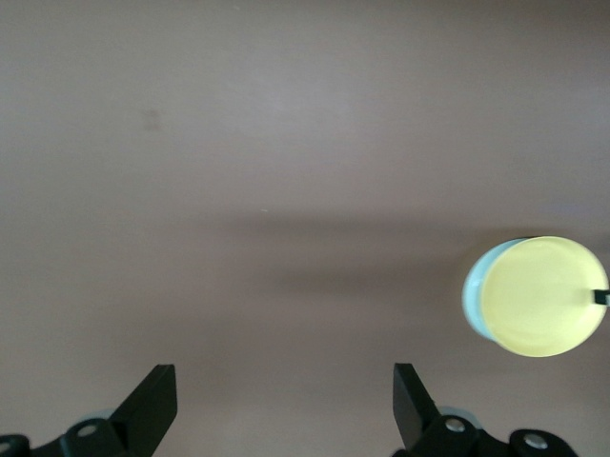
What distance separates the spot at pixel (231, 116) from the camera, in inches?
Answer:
Close to 20.7 inches.
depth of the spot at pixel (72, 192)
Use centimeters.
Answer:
I'd say 54.4 centimeters.
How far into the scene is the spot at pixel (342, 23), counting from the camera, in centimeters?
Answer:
Roughly 50.4 centimeters from the viewpoint.
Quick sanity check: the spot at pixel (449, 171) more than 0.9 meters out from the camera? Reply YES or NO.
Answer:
NO.
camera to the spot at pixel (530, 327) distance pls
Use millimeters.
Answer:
It's about 576 millimeters away.
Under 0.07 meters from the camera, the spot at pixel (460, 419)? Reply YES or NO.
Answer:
NO.
